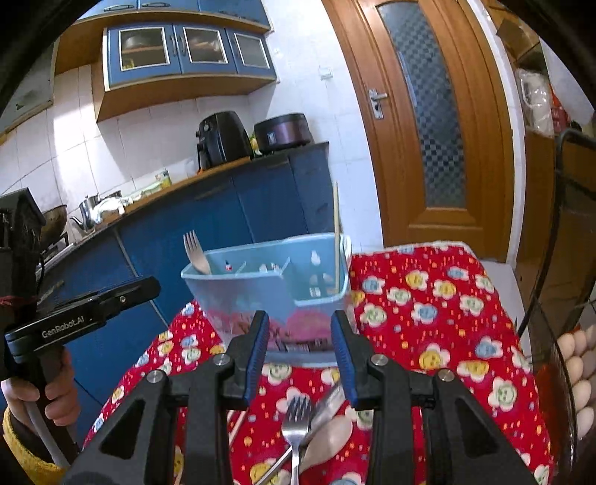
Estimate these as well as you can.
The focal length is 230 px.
How far from the camera would you say pixel (183, 131) is (cm)? Reply in plain English.
=> From the viewpoint of this photo, pixel (183, 131) is 104.4 cm away.
Compute the depth of pixel (326, 101) in camera coordinates. (Unit: cm) Reply in plain English.
=> The camera is separated from pixel (326, 101) by 115.0 cm.
What's the as-the-crow-flies distance from pixel (493, 214) to pixel (446, 227) (cm)? Reply in plain English.
=> In the real scene, pixel (493, 214) and pixel (446, 227) are separated by 32.2 cm, point to point.
If you stretched a string from pixel (377, 266) straight to pixel (183, 131), how long would it be (cm)? Reply in plain English.
=> Pixel (183, 131) lies at a distance from pixel (377, 266) of about 127.8 cm.
Compare pixel (466, 215) with pixel (377, 266): which one is closer to the camera? Reply in plain English.
=> Of pixel (377, 266) and pixel (466, 215), the one nearer the lens is pixel (377, 266).
Determine whether pixel (231, 423) or pixel (493, 214) is closer to the camera. Reply in plain English.
=> Between pixel (493, 214) and pixel (231, 423), the nearer to the camera turns out to be pixel (231, 423).
In this picture, how far from the camera is pixel (446, 227) (cm)? Reply in plain English.
=> Measured from the camera, pixel (446, 227) is 114.3 cm away.
